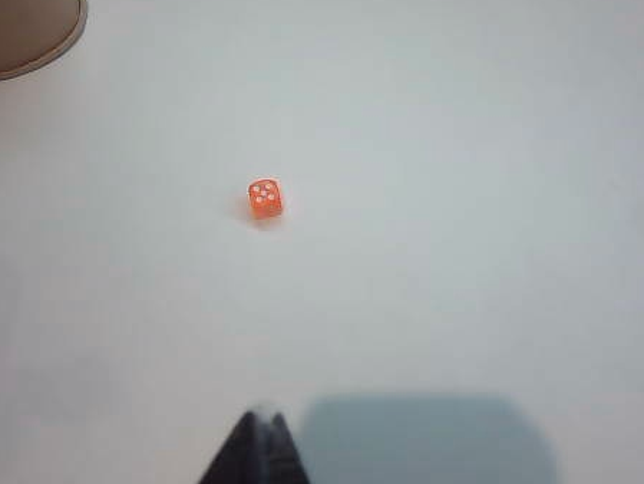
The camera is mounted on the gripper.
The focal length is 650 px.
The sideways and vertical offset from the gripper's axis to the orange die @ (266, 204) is 0.7 inches to the left and 2.7 inches down.
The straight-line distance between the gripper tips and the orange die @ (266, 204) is 6.5 inches.
